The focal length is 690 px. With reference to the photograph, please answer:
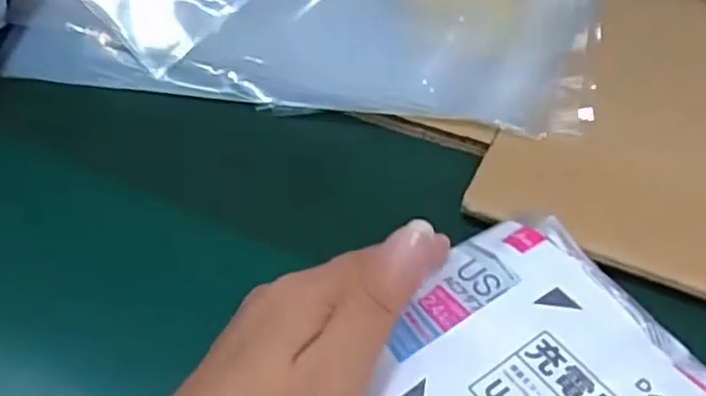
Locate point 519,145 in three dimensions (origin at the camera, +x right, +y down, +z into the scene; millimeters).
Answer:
(129, -40, 529)

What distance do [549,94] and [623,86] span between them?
0.360ft

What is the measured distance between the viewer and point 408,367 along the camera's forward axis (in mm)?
267

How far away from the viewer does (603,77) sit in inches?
20.29

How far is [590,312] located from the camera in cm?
27.7

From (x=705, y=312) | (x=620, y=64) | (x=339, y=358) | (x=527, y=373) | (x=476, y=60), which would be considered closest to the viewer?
(x=339, y=358)

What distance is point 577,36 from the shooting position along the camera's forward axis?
0.46 metres

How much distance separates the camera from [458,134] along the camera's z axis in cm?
41.6

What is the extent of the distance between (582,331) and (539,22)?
272 millimetres

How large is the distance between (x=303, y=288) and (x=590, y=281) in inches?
5.07

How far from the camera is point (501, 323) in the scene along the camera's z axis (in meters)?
0.28

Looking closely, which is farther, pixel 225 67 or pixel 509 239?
pixel 225 67

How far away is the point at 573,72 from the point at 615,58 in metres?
0.08

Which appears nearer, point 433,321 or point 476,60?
point 433,321

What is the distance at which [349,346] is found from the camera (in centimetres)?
21.8

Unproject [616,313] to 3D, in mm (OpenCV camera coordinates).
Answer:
(107, 47, 277)

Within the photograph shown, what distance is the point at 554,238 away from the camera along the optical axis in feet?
1.00

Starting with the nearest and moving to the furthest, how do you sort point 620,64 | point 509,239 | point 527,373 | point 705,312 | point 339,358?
point 339,358
point 527,373
point 509,239
point 705,312
point 620,64

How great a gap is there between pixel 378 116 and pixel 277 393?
26.1cm

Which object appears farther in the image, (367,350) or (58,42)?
(58,42)

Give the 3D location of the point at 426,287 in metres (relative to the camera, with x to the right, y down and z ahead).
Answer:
(0.032, 0.039, 0.297)

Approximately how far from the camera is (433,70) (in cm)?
45.4

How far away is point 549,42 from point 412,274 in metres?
0.29
